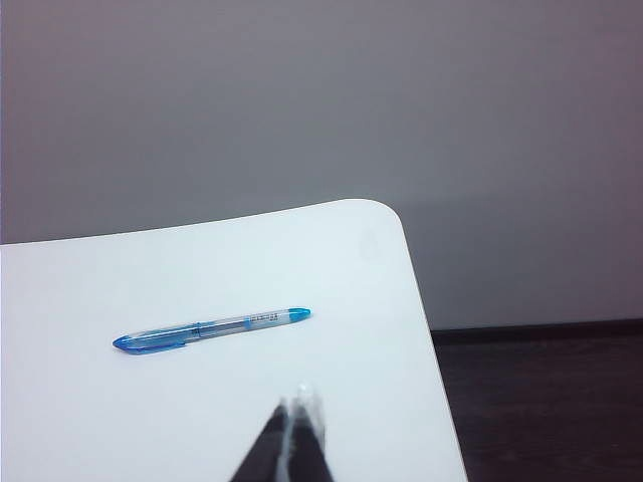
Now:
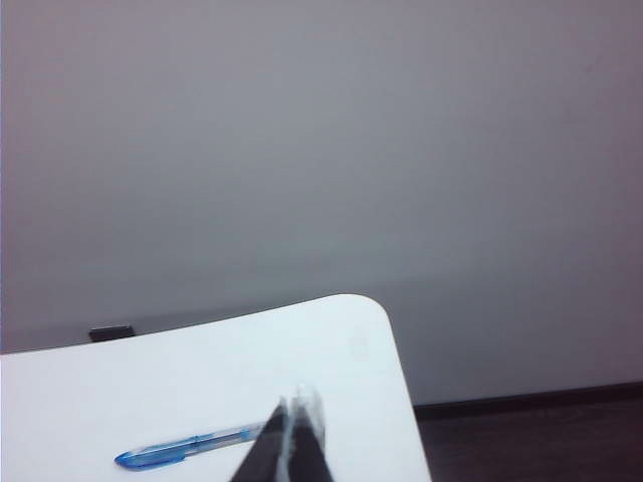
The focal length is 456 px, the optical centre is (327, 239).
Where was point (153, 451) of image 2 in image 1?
[153, 335]
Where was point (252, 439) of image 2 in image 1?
[255, 329]
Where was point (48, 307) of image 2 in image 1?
[55, 212]
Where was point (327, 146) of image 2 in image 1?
[345, 45]
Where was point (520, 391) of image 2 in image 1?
[527, 321]
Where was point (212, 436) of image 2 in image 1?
[214, 323]
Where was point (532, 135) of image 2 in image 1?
[572, 42]
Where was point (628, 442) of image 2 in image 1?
[630, 377]
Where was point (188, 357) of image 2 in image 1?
[191, 252]
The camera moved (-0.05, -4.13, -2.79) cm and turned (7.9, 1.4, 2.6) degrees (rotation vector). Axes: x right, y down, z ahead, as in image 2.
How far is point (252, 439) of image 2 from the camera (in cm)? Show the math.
Same point in image 1: (255, 329)
Lens distortion: small
Corrected for the turn = (255, 329) rotated by (-7.9, -1.4, -2.6) degrees = (246, 401)
Shift in y = 401 - 439 = -38 px
Pixels from centre = 401 - 239 = 162 px
Depth = (focal length · move down - pixels from centre · move ahead) / shift = (456 · (-4.13) - 162 · (-2.79)) / (-38) = (-1883.28 - (-451.98)) / (-38) = -1431.3 / (-38) = 37.7 cm
